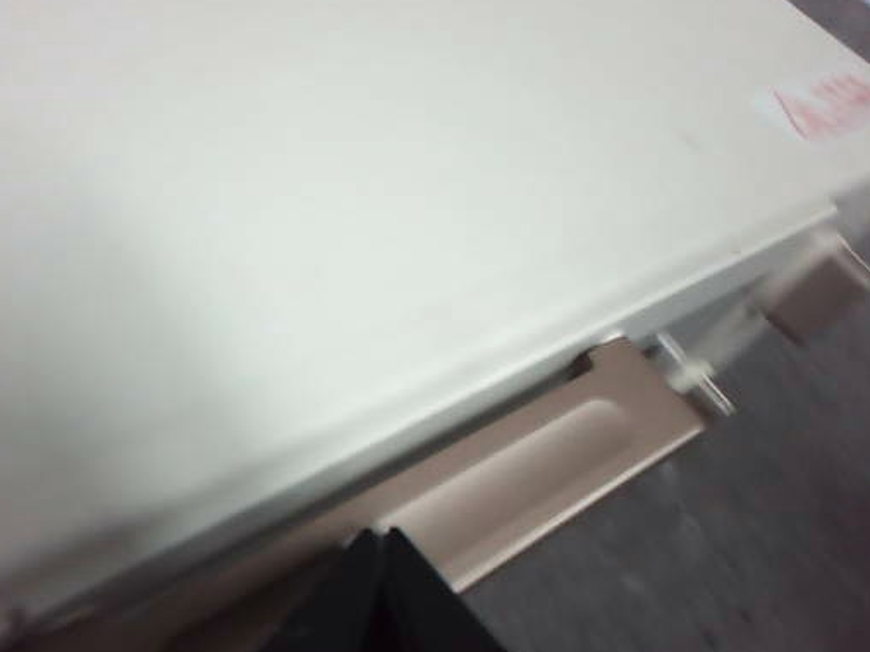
Input: Q: lateral offset of the beige handle at column 542, row 482 from the end effector's fingertips. No need to be exact. Tell me briefly.
Output: It comes to 3 centimeters to the right.
Input: how far do the fingers have to go forward to get to the beige handle at column 542, row 482
No need to be exact. Tell me briefly.
Output: 2 centimeters more.
